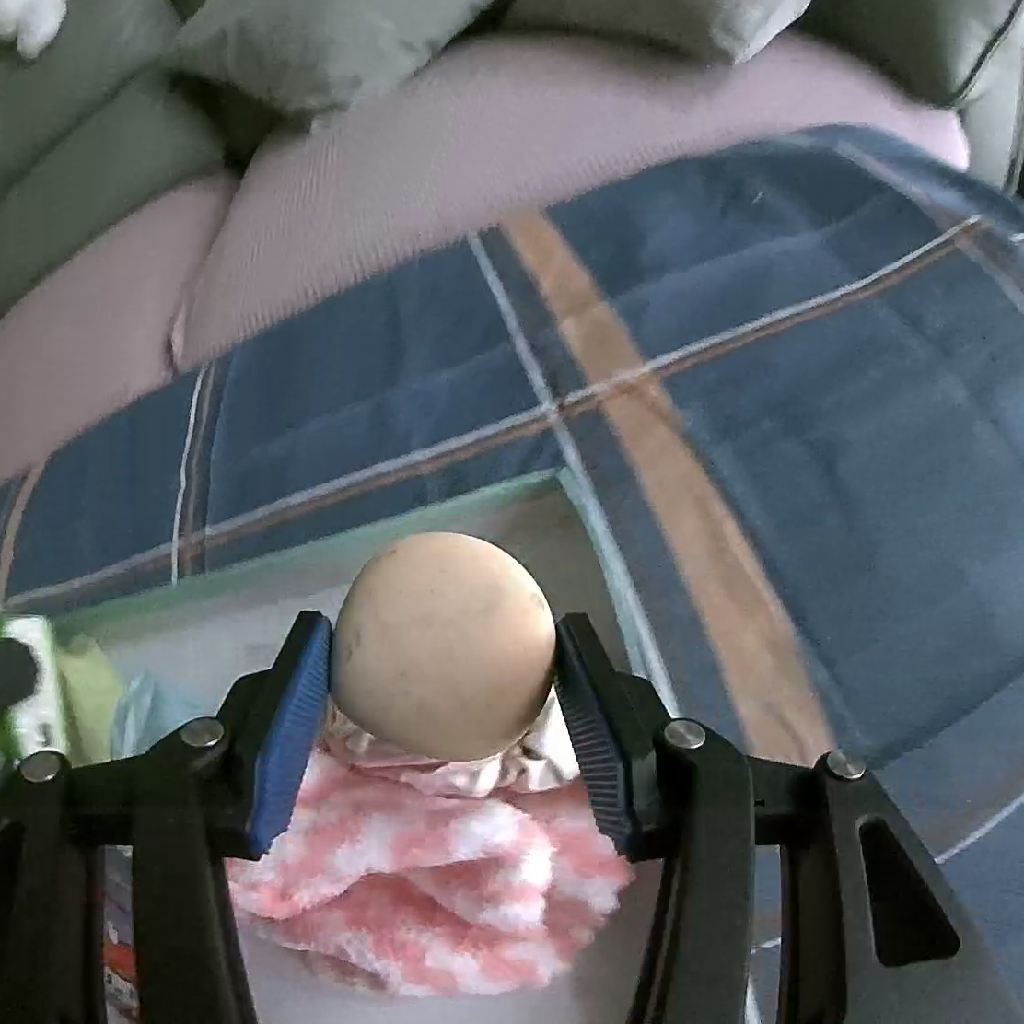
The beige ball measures two inches across.
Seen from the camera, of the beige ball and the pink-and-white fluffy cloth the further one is the pink-and-white fluffy cloth.
